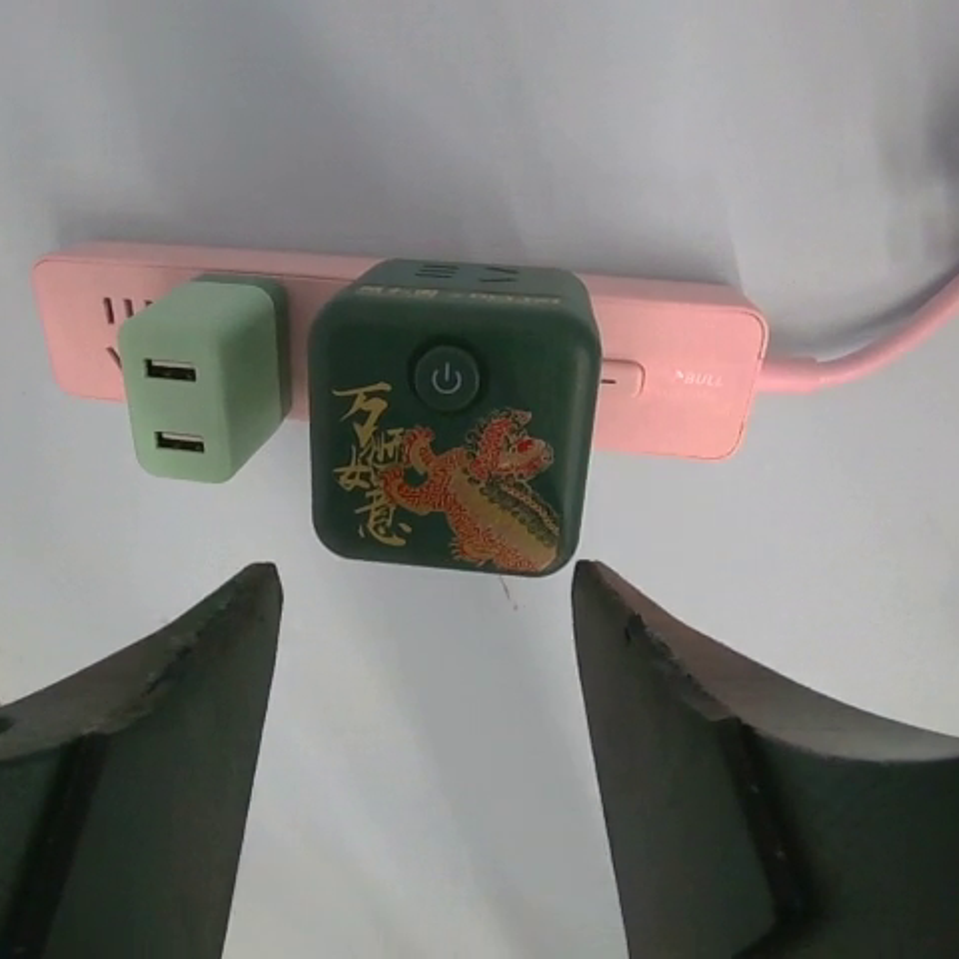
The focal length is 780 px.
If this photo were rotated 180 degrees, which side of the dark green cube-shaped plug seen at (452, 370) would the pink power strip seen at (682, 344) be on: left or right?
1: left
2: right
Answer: 1
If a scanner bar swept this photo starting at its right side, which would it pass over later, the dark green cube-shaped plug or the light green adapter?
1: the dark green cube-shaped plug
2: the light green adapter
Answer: 2
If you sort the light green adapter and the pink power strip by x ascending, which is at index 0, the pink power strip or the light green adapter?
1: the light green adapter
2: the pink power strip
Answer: 1
